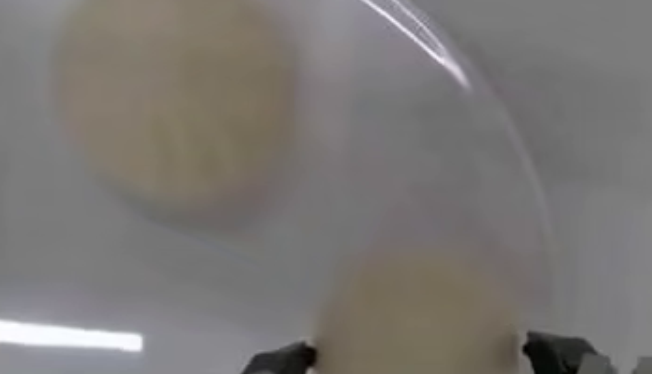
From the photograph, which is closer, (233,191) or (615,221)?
(233,191)

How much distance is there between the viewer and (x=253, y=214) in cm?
24.5

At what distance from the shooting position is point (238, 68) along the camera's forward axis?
23.9cm

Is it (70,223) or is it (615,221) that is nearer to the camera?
(70,223)

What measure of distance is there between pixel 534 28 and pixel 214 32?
14.1cm

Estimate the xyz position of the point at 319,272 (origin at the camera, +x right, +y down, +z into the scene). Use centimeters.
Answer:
(-0.2, 3.7, 26.5)

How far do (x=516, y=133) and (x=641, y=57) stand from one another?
0.259 ft

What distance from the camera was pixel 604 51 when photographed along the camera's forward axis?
0.278 metres

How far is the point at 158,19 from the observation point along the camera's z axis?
23.4 centimetres

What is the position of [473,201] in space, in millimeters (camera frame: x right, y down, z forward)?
(62, 6, 254)

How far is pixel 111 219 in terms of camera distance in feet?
0.782

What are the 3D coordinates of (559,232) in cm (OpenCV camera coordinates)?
(10.5, 2.0, 26.7)

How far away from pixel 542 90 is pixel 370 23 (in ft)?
0.281

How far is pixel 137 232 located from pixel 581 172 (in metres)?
0.191

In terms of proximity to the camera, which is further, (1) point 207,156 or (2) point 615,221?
(2) point 615,221

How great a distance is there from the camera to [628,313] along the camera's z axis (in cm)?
27.3

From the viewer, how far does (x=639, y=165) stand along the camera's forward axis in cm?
27.7

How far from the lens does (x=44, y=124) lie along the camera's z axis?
259 mm

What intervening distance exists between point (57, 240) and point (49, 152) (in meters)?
0.037

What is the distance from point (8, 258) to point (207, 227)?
0.279 feet

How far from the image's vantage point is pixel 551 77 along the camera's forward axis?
27.3 centimetres
